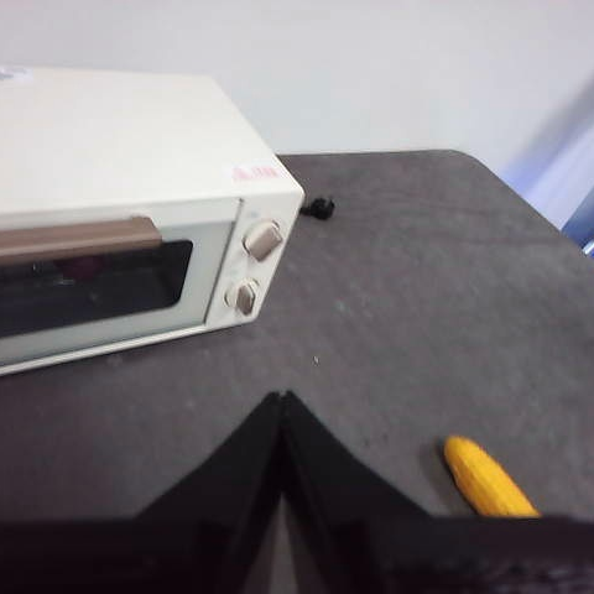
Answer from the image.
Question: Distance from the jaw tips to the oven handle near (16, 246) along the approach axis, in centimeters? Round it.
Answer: 25 cm

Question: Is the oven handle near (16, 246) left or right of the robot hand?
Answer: left

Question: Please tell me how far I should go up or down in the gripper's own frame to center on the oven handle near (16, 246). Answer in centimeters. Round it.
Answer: 3 cm down

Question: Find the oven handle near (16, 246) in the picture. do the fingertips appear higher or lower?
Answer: lower

